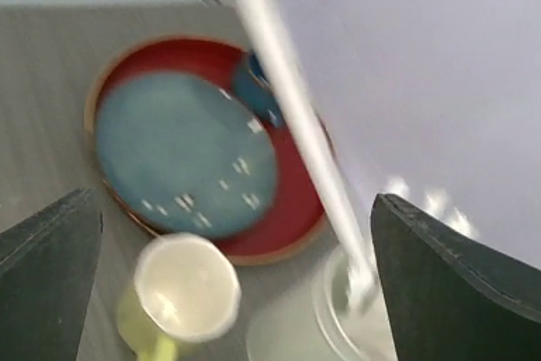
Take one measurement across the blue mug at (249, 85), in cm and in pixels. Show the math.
Actual span ≈ 8.0 cm
Opposite edges: (239, 62), (267, 121)
Span in the image = √((267 − 239)² + (121 − 62)²) = 65 px
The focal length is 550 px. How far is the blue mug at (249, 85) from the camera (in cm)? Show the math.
Distance = focal length × actual span / span in the image = 550 × 8.0 / 65 = 67.7 cm
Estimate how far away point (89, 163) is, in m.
0.574
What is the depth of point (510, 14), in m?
0.519
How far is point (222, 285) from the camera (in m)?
0.440
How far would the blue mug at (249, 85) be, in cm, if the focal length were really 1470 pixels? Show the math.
Distance = focal length × actual span / span in the image = 1470 × 8.0 / 65 = 180.9 cm
